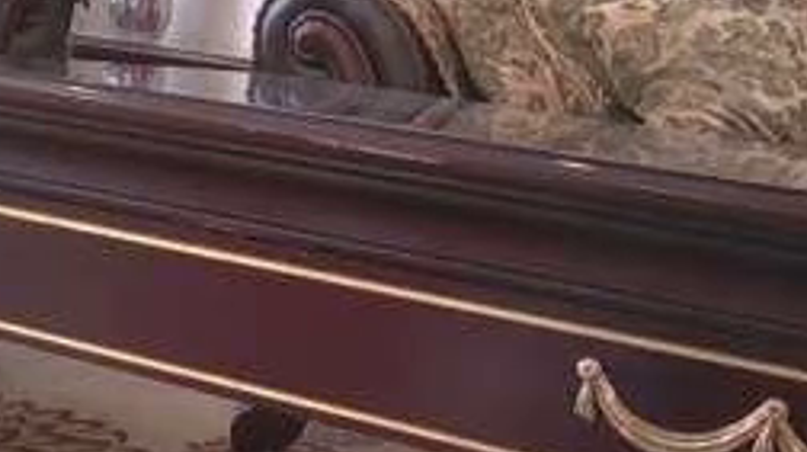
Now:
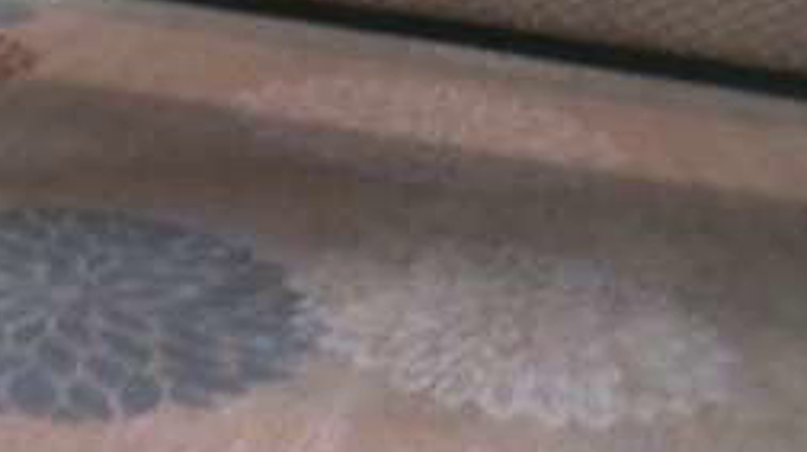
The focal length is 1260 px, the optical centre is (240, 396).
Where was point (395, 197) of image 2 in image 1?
out of view
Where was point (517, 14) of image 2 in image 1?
out of view
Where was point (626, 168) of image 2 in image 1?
out of view
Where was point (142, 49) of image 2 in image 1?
out of view
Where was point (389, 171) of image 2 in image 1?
out of view
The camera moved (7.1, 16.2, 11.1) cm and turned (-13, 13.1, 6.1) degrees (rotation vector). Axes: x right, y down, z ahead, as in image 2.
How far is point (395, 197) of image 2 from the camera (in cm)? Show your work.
Same point in image 1: out of view, so can't triangulate
Estimated depth ≈ 121.1 cm
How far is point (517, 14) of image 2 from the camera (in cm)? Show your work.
Same point in image 1: out of view, so can't triangulate
Estimated depth ≈ 183.2 cm
